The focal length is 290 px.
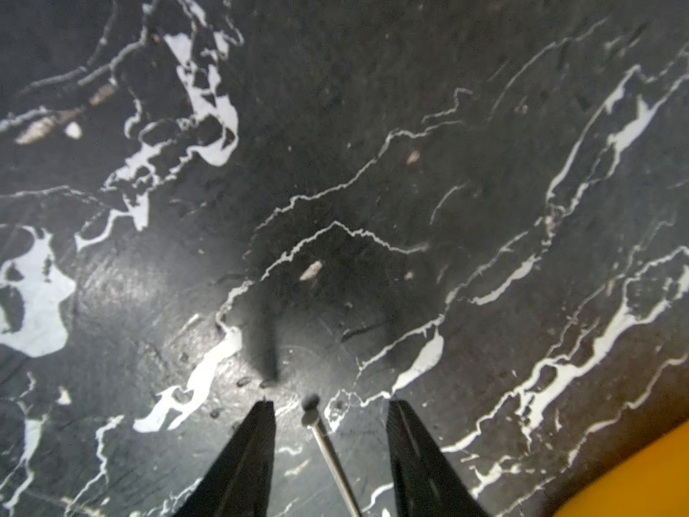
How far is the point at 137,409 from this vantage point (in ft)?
0.322

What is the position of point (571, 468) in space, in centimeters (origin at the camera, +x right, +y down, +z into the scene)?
(10.4, 9.0, 13.8)

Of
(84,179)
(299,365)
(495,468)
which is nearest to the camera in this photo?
(84,179)

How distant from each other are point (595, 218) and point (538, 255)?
0.073ft

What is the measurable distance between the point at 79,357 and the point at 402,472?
10.5 centimetres

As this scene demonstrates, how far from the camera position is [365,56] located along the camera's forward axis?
7.8 cm

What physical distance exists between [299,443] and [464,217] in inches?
3.89

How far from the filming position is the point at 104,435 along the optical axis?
3.90 inches

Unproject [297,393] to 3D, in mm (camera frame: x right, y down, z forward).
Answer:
(-17, 46, 106)

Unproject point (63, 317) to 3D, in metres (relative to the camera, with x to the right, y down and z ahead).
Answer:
(-0.087, 0.017, 0.086)

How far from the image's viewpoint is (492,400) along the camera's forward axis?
12.0 cm

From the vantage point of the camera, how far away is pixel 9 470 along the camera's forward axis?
0.097m

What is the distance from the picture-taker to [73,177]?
0.246ft

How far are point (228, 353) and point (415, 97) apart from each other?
9.6 centimetres

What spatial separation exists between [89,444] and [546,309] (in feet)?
0.561

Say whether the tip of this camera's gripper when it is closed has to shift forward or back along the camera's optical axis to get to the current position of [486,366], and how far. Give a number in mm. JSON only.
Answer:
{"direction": "forward", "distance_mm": 18}

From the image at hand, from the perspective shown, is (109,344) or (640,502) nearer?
(109,344)

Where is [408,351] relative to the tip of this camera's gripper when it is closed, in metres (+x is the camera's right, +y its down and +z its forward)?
(0.027, -0.017, 0.011)

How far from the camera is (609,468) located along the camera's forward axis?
14.2 cm

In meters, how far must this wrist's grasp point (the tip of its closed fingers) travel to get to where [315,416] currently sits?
0.017

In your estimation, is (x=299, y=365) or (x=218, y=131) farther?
(x=299, y=365)

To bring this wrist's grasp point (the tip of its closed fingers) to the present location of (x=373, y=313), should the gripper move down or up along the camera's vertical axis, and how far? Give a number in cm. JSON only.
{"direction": "up", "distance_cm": 3.1}

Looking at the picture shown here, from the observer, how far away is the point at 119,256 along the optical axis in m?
0.083

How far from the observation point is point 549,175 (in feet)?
0.314

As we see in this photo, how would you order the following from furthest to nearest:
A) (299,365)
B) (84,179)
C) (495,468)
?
1. (495,468)
2. (299,365)
3. (84,179)

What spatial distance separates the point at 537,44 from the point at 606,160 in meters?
0.043

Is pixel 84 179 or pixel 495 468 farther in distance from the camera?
pixel 495 468
